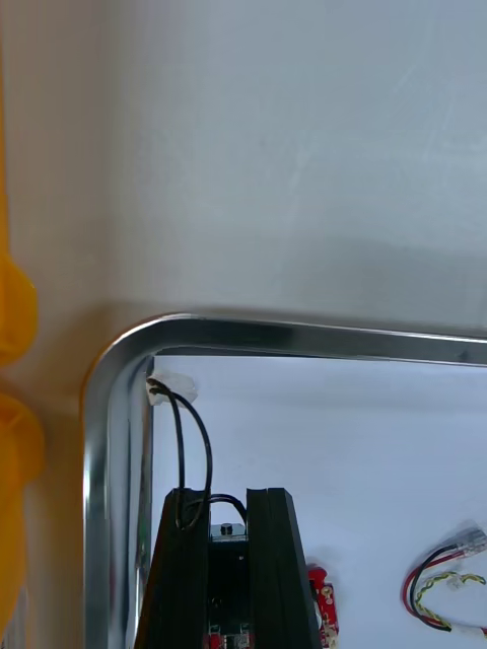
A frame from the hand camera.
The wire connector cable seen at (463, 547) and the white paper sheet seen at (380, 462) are 3.2 inches apart.
